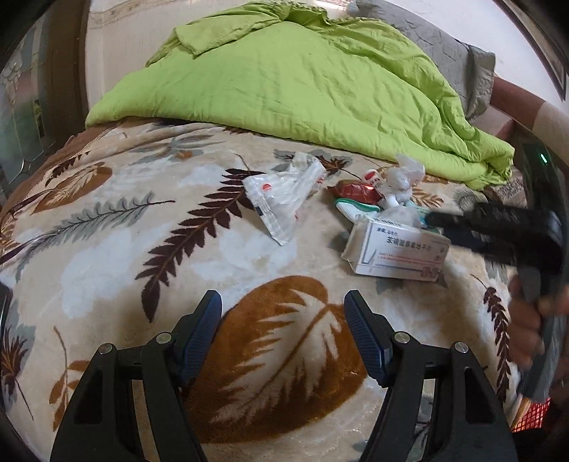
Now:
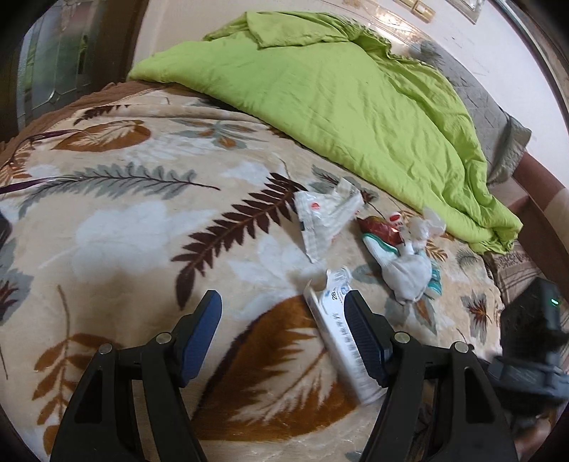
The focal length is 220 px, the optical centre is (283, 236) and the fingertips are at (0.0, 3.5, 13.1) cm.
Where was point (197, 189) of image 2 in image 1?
[155, 207]
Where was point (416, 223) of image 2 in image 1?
[392, 174]
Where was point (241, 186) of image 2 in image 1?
[195, 191]
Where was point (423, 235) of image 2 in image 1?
[402, 184]
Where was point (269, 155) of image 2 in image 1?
[223, 154]
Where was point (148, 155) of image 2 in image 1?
[112, 191]
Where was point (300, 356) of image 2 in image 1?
[277, 346]
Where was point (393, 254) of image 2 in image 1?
[375, 212]
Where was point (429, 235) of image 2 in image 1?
[410, 182]
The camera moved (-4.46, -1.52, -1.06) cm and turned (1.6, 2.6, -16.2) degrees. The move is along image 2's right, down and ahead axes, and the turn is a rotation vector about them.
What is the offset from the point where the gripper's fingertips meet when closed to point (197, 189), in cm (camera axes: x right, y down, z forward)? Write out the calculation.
Same point in image 1: (155, 207)
Lens distortion: too large to triangulate
Depth by eye ≈ 21.5 cm
Right of the camera ≈ -9.1 cm
Down from the camera ≈ -5.0 cm
Offset = (right, down, depth) - fingertips = (-9.1, -5.0, 21.5) - (0.0, 3.5, 13.1) = (-9.1, -8.5, 8.4) cm
Between the fingers? no
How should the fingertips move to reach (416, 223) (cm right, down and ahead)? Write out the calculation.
Same point in image 1: (392, 174)
Lens distortion: too large to triangulate
Depth by eye ≈ 28.3 cm
Right of the camera ≈ 19.7 cm
Down from the camera ≈ -1.9 cm
Offset = (right, down, depth) - fingertips = (19.7, -1.9, 28.3) - (0.0, 3.5, 13.1) = (19.7, -5.4, 15.2) cm
Between the fingers? no
